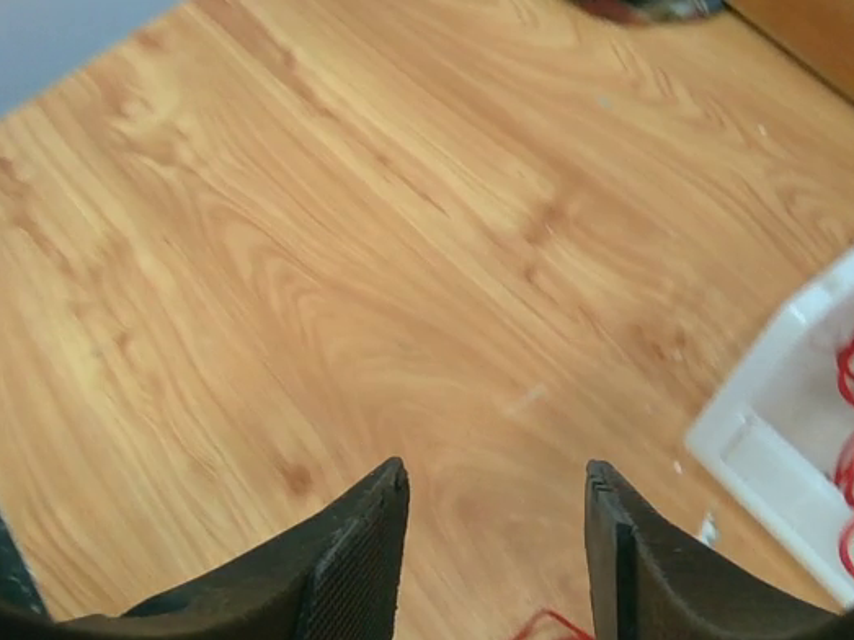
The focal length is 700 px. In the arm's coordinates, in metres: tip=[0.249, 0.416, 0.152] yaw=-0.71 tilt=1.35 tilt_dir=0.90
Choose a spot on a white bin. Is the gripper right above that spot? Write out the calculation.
White bin: at (769, 431)
Where the gripper would land: (559, 602)
Error right in the image: about 0.078 m
Error up in the image: about 0.046 m
Image right, in the arm's axes = (cos(yaw), sin(yaw)) = (cos(-0.71), sin(-0.71)) = (0.758, -0.652)
Image up, in the arm's axes = (-sin(yaw), cos(yaw)) = (0.652, 0.758)
Move = error right * image right + error up * image up = 0.078 * (0.758, -0.652) + 0.046 * (0.652, 0.758) = (0.089, -0.016) m
New position = tip + move = (0.249, 0.416) + (0.089, -0.016) = (0.338, 0.400) m
Length of the move = sqrt(0.089^2 + (-0.016)^2) = 0.090 m
Lined up (within 0.02 m)? 0.090 >= 0.02, so no
